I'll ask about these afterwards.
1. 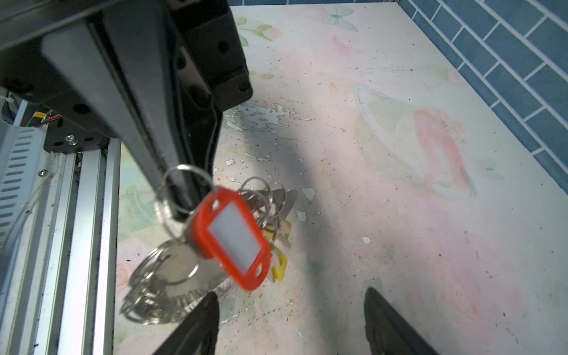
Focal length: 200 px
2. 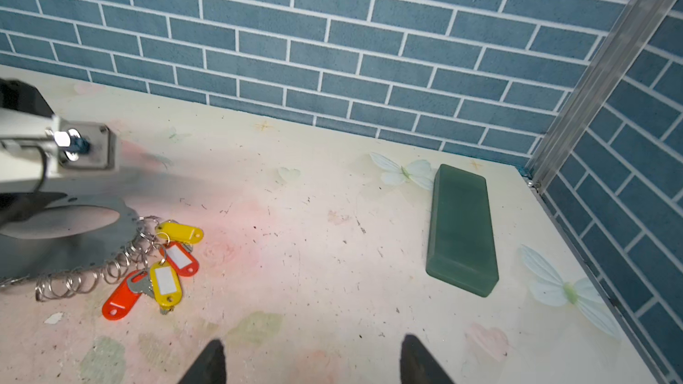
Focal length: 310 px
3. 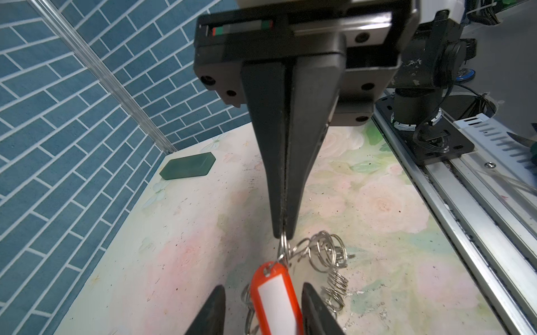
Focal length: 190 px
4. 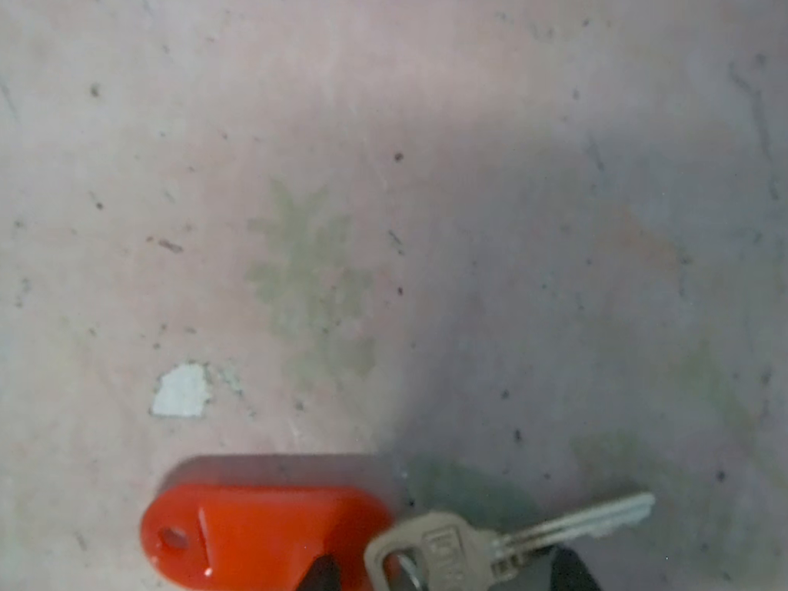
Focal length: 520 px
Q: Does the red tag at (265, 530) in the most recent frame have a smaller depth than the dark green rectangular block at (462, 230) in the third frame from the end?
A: Yes.
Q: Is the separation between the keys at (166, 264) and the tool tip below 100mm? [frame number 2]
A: No.
